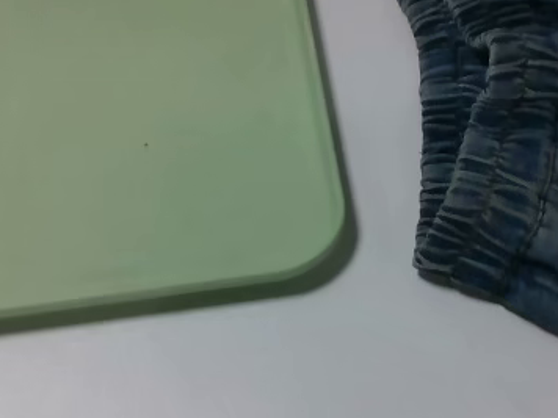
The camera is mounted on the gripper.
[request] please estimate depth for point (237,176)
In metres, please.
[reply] Around 0.434 m.
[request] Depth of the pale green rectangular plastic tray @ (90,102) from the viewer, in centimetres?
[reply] Around 46.3 cm.
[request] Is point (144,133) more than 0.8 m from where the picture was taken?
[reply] No.
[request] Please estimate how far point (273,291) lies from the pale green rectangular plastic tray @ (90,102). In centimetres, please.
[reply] Around 13.4 cm.
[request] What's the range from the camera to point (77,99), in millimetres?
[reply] Around 465 mm.
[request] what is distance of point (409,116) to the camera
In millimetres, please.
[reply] Around 448 mm.
